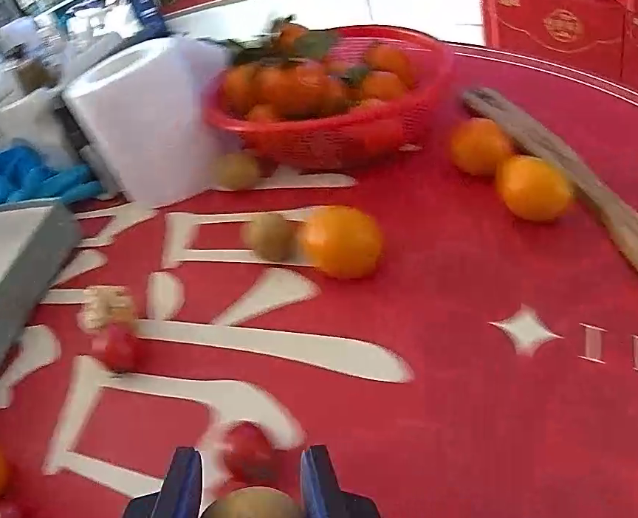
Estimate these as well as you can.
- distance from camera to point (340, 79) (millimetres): 292
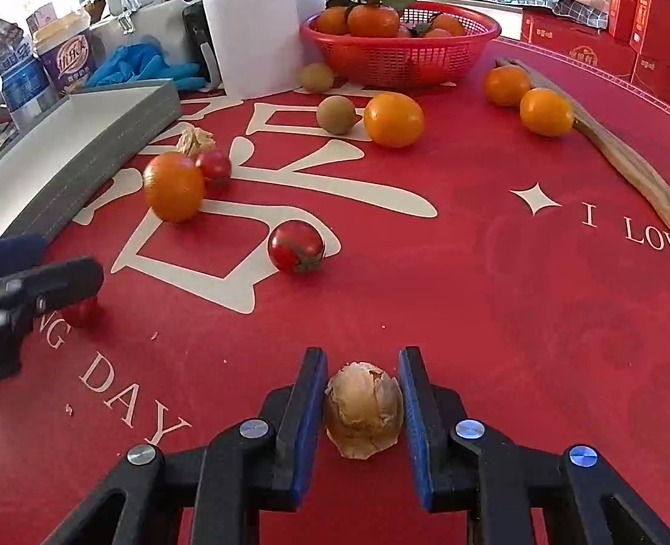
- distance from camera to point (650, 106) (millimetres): 246
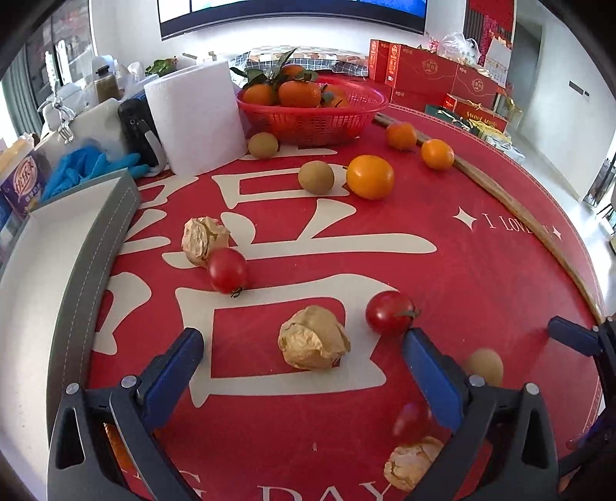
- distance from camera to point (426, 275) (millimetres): 135
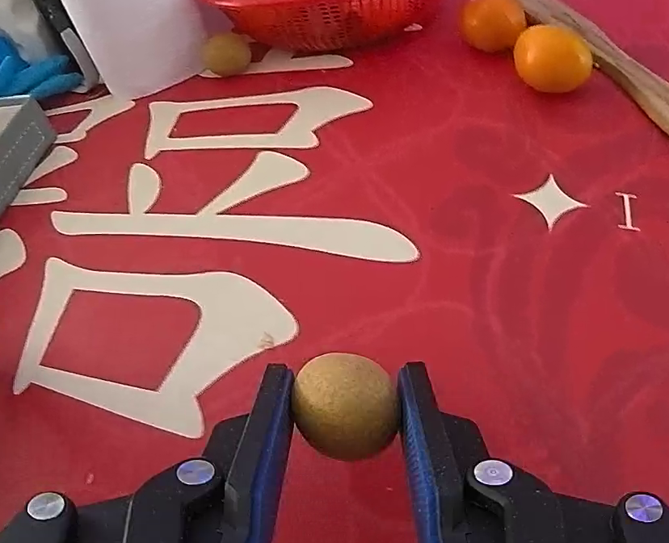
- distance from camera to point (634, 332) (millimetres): 144
